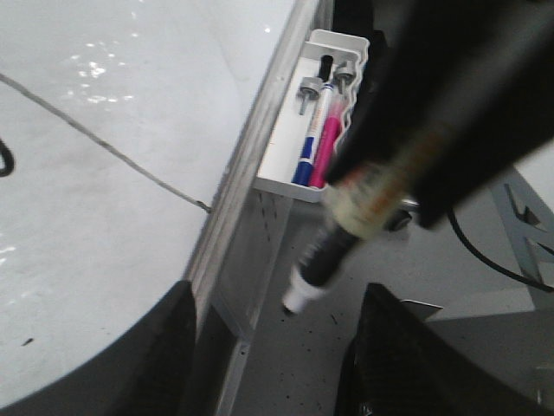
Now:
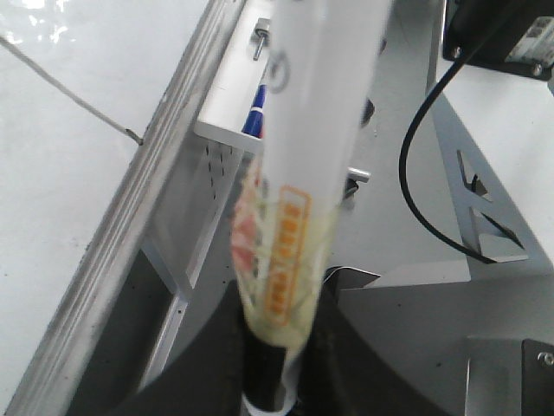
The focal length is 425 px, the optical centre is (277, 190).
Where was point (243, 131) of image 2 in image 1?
[293, 181]
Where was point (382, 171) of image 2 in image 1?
hidden
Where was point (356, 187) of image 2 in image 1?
[409, 218]
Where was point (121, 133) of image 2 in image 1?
[193, 204]
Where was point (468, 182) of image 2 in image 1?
[520, 213]
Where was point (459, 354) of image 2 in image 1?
[530, 387]
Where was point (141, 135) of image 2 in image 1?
[209, 204]
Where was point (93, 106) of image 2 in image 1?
[171, 185]
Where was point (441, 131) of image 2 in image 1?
hidden
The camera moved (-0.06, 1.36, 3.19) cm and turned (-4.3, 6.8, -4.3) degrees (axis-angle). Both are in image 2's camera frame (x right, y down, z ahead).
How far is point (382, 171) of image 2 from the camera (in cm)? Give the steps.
Match in image 1: hidden, so can't triangulate
Depth ≈ 118.1 cm
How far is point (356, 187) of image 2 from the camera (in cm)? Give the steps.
Match in image 1: (409, 218)
Lens distortion: small
With the camera's turn undone = (409, 218) rotated by (4.3, -6.8, 4.3) degrees = (354, 193)
Disparity in y = 193 − 187 = 6 px, too small to triangulate
Depth ≈ 112.6 cm
